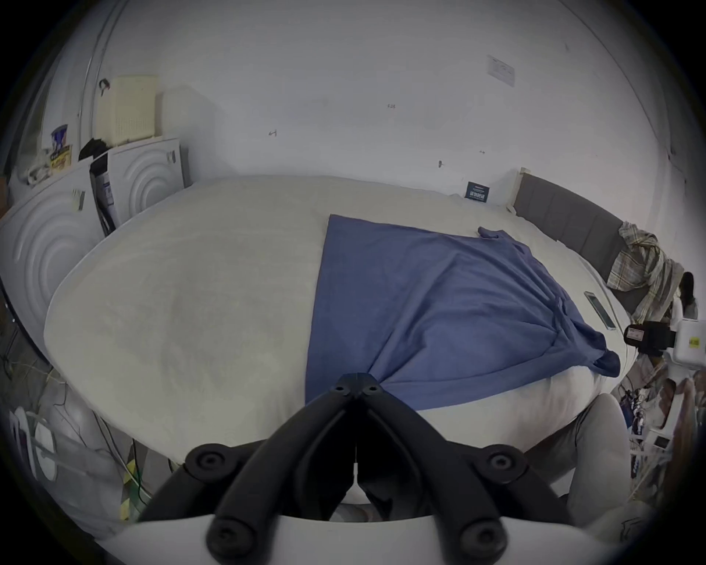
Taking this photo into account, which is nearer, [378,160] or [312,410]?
[312,410]

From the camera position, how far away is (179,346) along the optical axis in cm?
19.3

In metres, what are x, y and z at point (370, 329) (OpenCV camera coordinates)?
(0.022, 0.058, 0.256)

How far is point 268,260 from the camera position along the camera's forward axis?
13.73 inches

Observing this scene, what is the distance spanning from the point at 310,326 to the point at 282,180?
2.911 ft

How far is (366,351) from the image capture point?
230 mm

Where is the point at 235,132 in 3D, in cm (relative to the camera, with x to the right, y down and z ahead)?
(-70.2, -89.3, 90.6)

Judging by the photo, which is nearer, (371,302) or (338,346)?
(338,346)

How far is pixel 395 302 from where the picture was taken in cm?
29.7

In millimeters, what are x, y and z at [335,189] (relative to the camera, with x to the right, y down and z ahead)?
(-70, -376, 790)

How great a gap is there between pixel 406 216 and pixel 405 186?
679mm

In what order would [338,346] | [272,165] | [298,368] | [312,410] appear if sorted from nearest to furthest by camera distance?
[312,410]
[298,368]
[338,346]
[272,165]

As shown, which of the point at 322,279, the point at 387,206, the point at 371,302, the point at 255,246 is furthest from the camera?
the point at 387,206

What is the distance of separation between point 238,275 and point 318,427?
0.308 metres

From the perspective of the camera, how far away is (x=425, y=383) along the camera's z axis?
7.90 inches

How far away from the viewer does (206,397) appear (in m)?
0.158

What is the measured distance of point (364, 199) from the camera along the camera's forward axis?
0.698 meters

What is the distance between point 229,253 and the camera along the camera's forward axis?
0.352m

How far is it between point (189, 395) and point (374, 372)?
202 millimetres

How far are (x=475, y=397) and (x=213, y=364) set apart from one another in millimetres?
297

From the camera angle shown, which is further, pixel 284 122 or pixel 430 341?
pixel 284 122

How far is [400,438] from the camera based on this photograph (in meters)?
0.055

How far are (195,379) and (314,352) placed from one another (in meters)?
0.141
